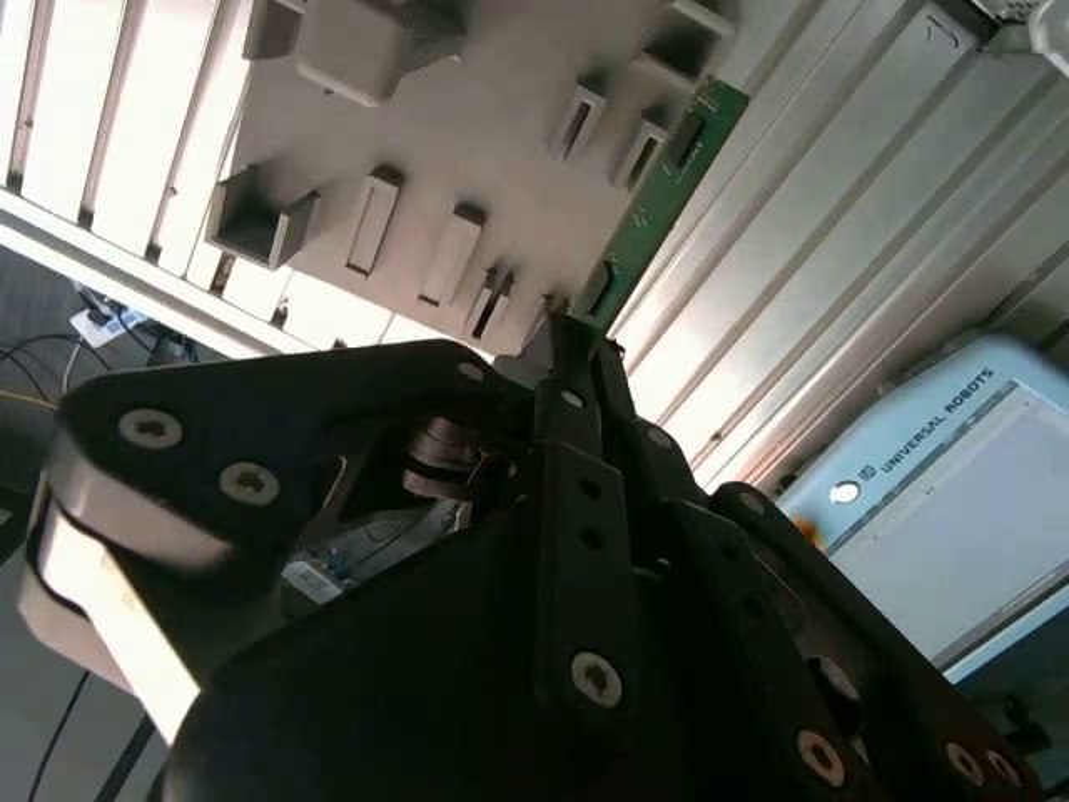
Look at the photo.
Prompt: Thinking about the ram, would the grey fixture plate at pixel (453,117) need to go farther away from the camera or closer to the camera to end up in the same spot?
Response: Closer.

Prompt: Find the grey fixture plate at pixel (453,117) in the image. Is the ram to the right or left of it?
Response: Right.

